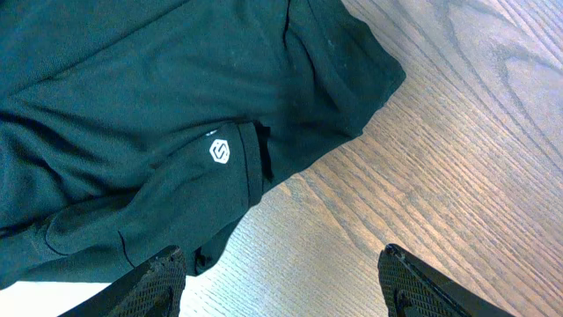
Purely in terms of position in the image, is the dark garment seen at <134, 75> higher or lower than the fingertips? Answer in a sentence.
The dark garment seen at <134, 75> is higher in the image.

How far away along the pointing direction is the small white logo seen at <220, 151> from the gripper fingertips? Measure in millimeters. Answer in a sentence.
The small white logo seen at <220, 151> is 137 mm ahead.

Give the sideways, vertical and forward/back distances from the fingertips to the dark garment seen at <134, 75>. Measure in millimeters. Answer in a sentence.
The move is 131 mm left, 28 mm up and 185 mm forward.

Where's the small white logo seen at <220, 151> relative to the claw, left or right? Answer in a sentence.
The answer is left.

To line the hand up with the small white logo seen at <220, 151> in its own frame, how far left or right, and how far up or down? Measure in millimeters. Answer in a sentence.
Aligning the claw with the small white logo seen at <220, 151> in gripper coordinates takes 50 mm left and 23 mm down.

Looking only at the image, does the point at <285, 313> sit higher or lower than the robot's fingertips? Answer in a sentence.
The point at <285, 313> is lower in the image.

